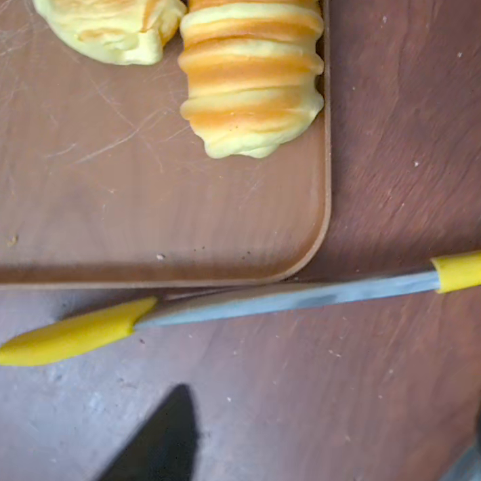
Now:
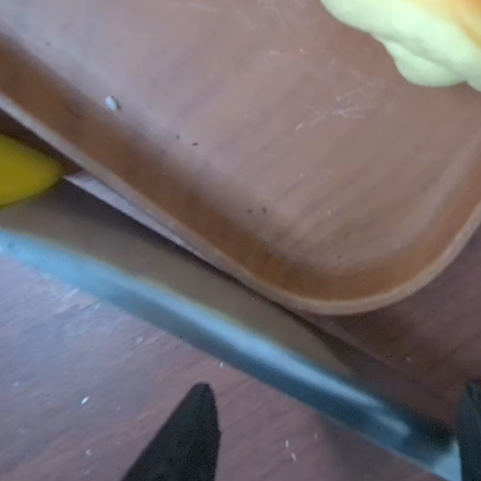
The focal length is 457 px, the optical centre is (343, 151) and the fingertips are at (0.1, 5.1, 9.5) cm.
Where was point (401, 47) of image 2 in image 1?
[245, 150]
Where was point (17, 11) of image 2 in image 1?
[103, 250]
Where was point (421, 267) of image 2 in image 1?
[324, 223]
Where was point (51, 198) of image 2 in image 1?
[158, 305]
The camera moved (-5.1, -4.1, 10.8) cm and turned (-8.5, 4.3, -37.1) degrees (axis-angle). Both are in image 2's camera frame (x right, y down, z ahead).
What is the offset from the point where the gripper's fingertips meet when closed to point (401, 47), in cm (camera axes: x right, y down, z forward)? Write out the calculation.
In image 1: (245, 150)
Lens distortion: small
Without the rotation = (245, 150) rotated by (8.5, -4.3, 37.1) degrees = (251, 13)
Parallax in x = 251 - 401 = -150 px
Pixels from centre = 251 - 343 = -92 px
Depth = (focal length * move right - pixels from centre * move ahead) / parallax = (457 * (-5.1) - (-92) * 10.8) / (-150) = (-2330.7 - (-993.6)) / (-150) = -1337.1 / (-150) = 8.9 cm
Right of the camera = (x - centre x) * depth / focal length = (401 - 343) * 8.9 / 457 = 1.1 cm
Down from the camera = (y - centre y) * depth / focal length = (47 - 151) * 8.9 / 457 = -2.0 cm
Offset = (right, down, depth) - fingertips = (1.1, -2.0, 8.9) - (0.1, 5.1, 9.5) = (1.0, -7.1, -0.6) cm
Between the fingers? no
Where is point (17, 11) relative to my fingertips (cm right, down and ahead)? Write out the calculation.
In image 1: (103, 250)
Lens distortion: small, but non-square pixels can throw off triangulation
Depth ~ 11.0 cm
Right of the camera ~ -7.8 cm
Down from the camera ~ -3.1 cm
Offset = (right, down, depth) - fingertips = (-7.8, -3.1, 11.0) - (0.1, 5.1, 9.5) = (-7.9, -8.2, 1.5) cm
Between the fingers? no
